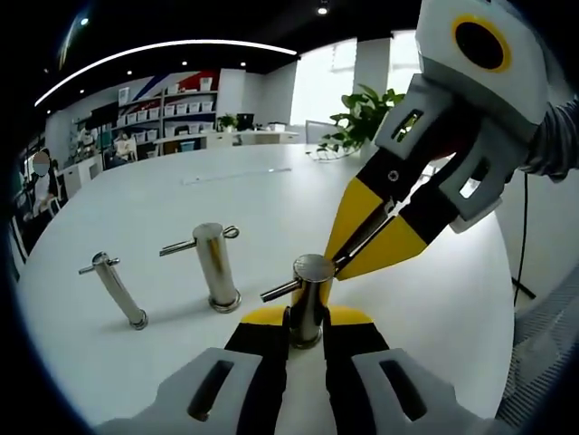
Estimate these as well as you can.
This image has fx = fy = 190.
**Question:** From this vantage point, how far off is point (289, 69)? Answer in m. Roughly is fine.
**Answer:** It's about 3.78m away.

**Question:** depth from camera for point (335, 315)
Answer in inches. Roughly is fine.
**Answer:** It's roughly 4in from the lens.

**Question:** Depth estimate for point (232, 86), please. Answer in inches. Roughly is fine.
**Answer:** It's 163in away.

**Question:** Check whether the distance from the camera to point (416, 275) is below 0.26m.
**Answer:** yes

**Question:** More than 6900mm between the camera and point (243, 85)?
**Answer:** no

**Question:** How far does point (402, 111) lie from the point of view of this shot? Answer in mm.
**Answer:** It's 84mm away.

